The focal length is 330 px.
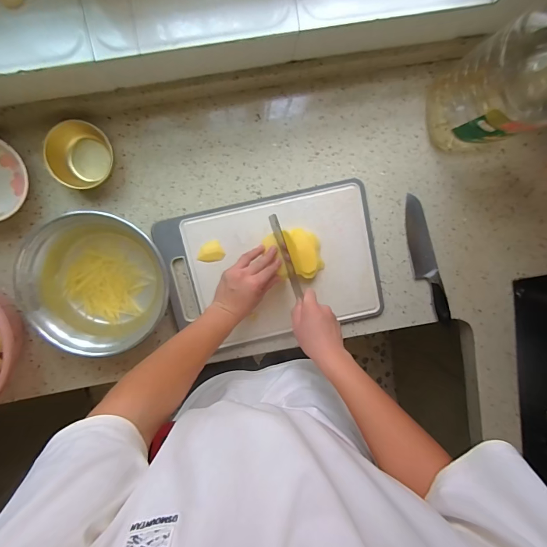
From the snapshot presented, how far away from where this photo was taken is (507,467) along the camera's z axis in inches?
12.80

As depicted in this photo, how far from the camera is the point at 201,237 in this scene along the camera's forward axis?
648 millimetres

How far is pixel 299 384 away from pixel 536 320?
2.179ft

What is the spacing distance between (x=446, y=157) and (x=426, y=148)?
0.044 m

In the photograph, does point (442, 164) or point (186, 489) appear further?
point (442, 164)

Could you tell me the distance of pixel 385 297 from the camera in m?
0.698

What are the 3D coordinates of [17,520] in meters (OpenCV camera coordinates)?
(-0.189, 0.183, 0.242)

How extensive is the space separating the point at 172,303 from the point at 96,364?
206 mm

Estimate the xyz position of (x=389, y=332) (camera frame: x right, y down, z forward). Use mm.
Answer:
(528, 269, 1486)

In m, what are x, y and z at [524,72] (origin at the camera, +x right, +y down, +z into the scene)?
(0.332, -0.266, 0.433)

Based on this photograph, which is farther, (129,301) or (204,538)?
(129,301)

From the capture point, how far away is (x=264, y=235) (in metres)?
0.647

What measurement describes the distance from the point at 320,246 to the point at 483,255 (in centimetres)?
34.9

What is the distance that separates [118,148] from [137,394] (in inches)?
18.42

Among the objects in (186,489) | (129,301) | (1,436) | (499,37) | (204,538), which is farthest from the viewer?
(1,436)

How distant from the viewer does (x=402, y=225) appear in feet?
2.214

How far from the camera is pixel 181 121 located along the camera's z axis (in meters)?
0.624

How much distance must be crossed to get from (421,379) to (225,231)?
1.174 m

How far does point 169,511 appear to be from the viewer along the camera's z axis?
0.829ft

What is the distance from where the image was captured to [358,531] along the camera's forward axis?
9.17 inches

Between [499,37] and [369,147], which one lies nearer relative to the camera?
[499,37]

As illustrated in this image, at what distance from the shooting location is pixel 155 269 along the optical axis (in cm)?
64.4

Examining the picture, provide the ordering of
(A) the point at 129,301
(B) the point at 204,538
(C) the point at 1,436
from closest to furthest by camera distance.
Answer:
(B) the point at 204,538, (A) the point at 129,301, (C) the point at 1,436
